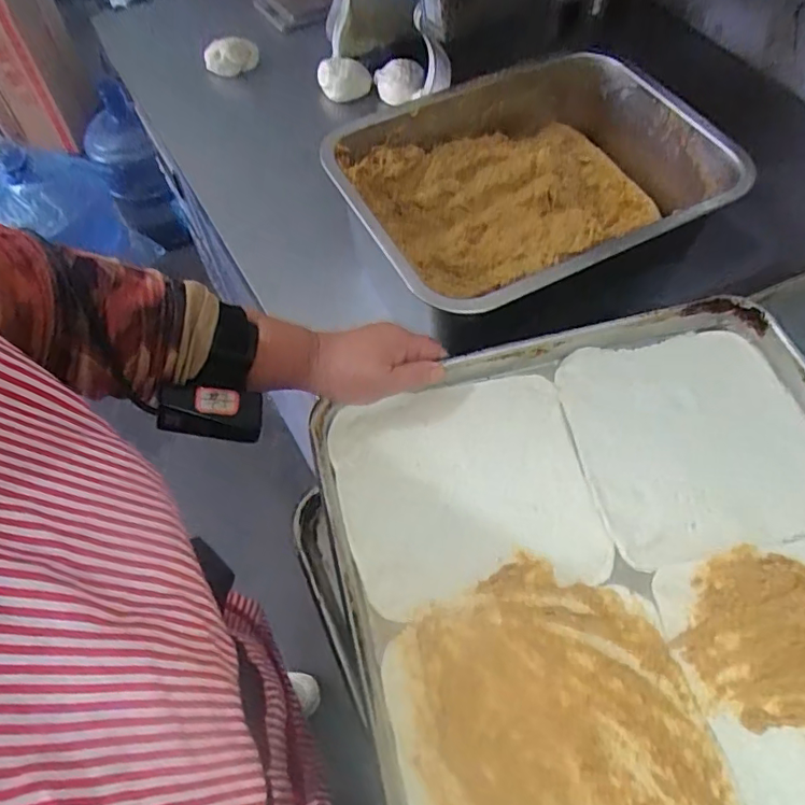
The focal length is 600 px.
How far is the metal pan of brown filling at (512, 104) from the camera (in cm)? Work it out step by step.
Edge pixels: (373, 240), (683, 101)
Actual size ~ 34.4 cm
Apparent size = sqrt((683 - 373)**2 + (240 - 101)**2) = 340 px
Depth = focal length * actual size / apparent size = 600 * 34.4 / 340 = 60.7 cm
